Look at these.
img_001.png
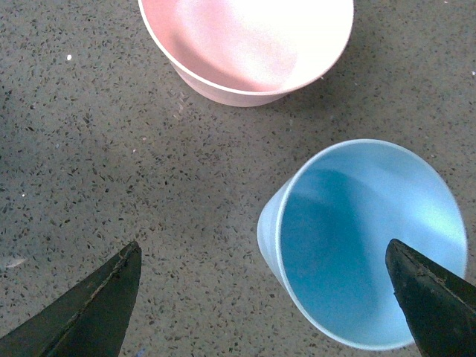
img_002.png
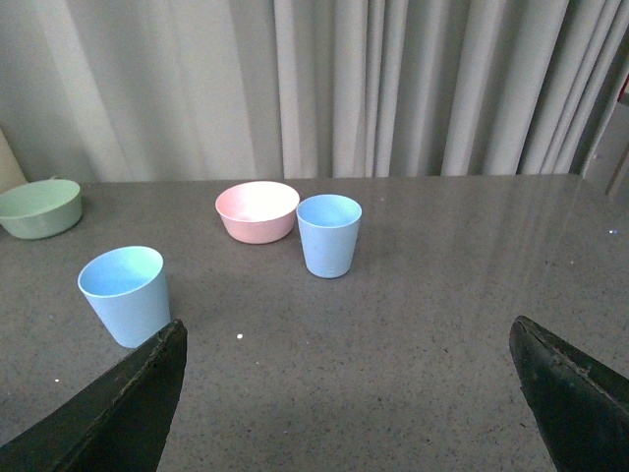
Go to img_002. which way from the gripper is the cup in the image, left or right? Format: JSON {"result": "left"}
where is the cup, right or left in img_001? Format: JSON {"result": "right"}
